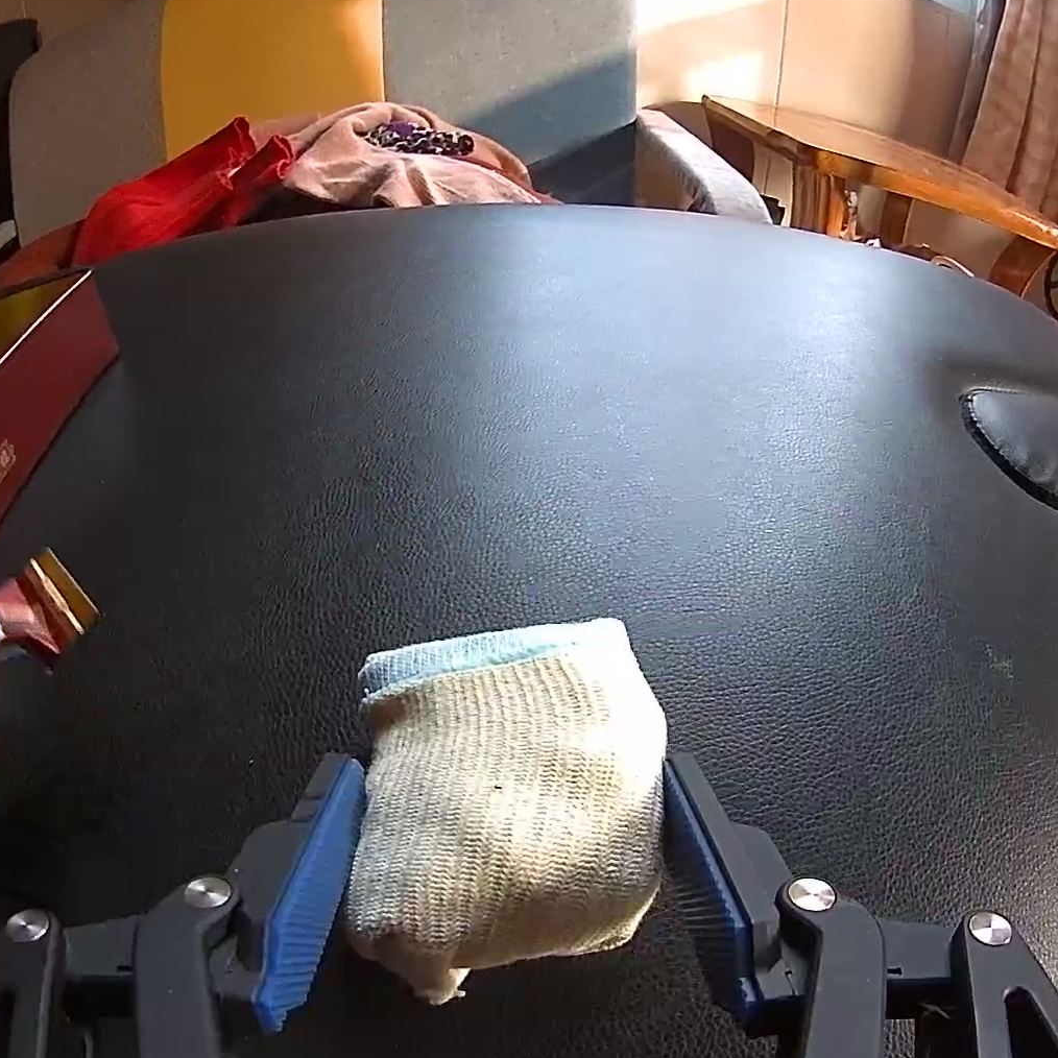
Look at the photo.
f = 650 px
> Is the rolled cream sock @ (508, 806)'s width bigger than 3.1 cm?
yes
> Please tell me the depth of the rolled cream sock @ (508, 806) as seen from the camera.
The rolled cream sock @ (508, 806) is at a depth of 10.3 cm.
